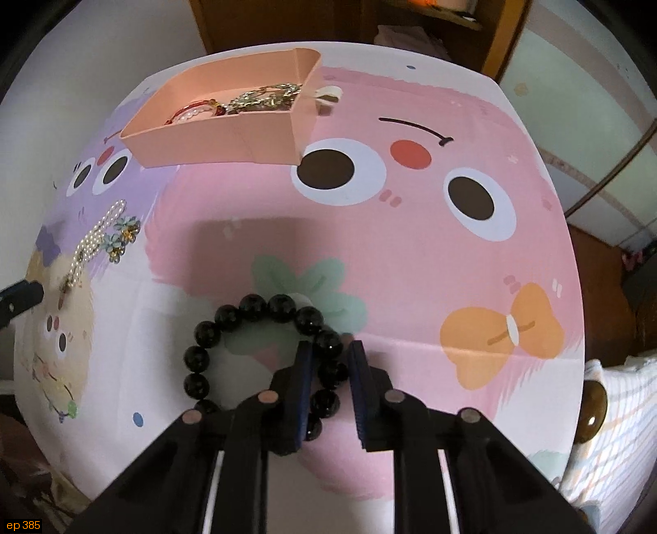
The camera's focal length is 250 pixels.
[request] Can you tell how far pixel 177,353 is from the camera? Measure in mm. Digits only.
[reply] 127
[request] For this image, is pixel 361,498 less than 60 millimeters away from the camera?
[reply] no
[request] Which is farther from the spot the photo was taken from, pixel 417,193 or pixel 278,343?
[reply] pixel 417,193
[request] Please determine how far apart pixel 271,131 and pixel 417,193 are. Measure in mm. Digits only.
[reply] 106
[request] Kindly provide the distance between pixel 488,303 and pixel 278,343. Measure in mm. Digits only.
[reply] 128
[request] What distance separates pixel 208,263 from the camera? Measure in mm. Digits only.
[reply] 145
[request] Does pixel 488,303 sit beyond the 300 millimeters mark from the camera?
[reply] no
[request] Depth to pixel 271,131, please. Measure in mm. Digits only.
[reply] 136
